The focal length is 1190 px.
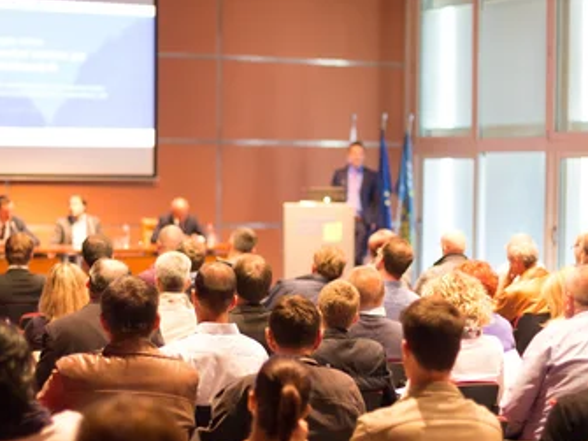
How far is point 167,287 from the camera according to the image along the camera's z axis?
18.3 feet

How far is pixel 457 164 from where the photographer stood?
43.9 ft

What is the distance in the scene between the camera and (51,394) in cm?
387

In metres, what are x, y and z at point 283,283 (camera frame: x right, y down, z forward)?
(-0.06, 0.37, 6.93)

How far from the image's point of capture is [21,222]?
36.3ft

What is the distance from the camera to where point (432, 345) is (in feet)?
10.7

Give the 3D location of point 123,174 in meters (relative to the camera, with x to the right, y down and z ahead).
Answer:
(-1.75, -0.47, 12.21)

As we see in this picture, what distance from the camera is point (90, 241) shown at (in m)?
7.54

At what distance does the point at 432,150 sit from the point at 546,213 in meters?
1.85

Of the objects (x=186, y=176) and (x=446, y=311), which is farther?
(x=186, y=176)

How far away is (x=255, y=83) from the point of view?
12983mm

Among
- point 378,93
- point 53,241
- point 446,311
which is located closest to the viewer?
point 446,311

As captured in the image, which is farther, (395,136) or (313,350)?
(395,136)

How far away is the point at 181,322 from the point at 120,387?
1.71 metres

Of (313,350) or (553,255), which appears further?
(553,255)

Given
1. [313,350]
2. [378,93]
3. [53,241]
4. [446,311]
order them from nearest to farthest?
[446,311] < [313,350] < [53,241] < [378,93]

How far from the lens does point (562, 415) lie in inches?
125

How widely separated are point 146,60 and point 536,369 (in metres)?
8.49

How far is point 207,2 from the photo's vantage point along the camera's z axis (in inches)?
500

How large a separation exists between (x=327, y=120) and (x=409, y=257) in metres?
6.82

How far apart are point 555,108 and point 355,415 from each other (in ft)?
29.0

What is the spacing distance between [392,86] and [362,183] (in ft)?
5.06

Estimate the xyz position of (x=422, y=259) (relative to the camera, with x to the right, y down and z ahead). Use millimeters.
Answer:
(1476, 445, 13667)
